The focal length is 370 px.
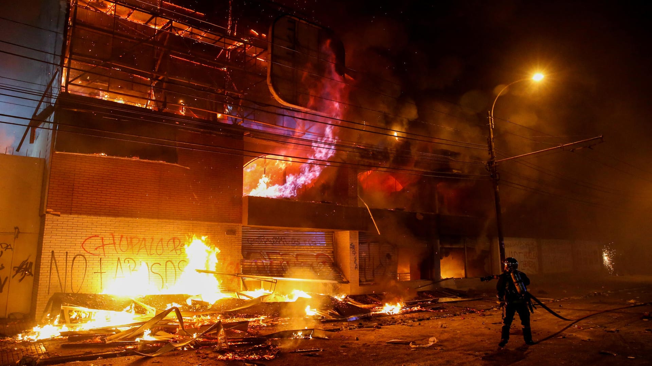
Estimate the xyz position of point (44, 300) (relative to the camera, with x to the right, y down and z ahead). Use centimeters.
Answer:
(-745, 310, 978)

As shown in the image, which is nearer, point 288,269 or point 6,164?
point 6,164

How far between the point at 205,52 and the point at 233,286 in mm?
9700

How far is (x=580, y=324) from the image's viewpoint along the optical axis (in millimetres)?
9938

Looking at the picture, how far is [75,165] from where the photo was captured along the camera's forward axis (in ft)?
35.1

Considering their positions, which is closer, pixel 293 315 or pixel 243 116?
pixel 293 315

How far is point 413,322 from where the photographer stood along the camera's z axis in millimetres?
11086

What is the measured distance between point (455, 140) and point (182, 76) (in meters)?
14.2

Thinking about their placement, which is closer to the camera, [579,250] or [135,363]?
[135,363]

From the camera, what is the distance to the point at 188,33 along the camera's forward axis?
14609 millimetres

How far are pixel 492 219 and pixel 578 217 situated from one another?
1440 cm

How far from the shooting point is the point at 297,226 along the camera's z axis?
14.5 m

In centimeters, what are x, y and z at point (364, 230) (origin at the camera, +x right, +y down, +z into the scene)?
(167, 207, 1622)

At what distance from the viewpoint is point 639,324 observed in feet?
31.4

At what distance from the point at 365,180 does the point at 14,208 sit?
1416 cm

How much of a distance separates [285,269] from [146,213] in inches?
219

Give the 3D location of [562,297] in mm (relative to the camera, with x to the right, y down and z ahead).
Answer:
(10819, 5235, 16922)

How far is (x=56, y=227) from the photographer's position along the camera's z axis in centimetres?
1020

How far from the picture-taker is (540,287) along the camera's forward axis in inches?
851

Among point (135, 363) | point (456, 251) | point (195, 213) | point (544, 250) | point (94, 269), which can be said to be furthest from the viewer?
point (544, 250)

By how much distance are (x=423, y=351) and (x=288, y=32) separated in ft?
38.2

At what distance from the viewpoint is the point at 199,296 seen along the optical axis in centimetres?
1110

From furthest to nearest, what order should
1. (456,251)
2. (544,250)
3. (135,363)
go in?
(544,250)
(456,251)
(135,363)
